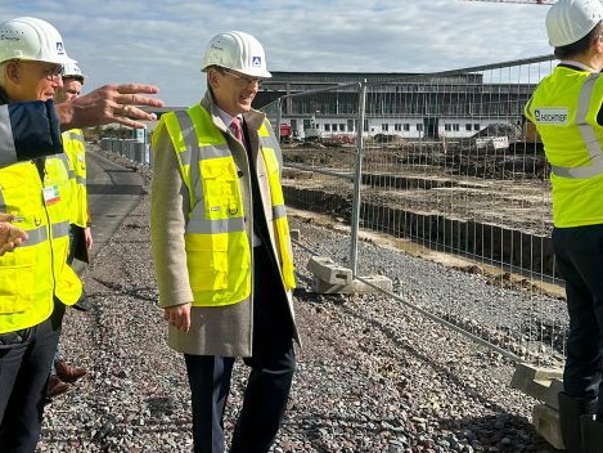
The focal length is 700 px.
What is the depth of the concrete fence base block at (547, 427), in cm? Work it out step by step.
Endpoints: (534, 404), (561, 450)
Actual span ≈ 29.1 cm
Span in pixels = √((561 − 534)² + (450 − 404)²) = 53 px
Distance from the camera = focal length × actual span / span in pixels = 700 × 29.1 / 53 = 384.3 cm
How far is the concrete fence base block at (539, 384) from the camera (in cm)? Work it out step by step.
Endpoints: (511, 379), (562, 388)
Actual span ≈ 30.5 cm
Span in pixels = √((562 − 511)² + (388 − 379)²) = 52 px
Distance from the camera = focal length × actual span / span in pixels = 700 × 30.5 / 52 = 410.6 cm
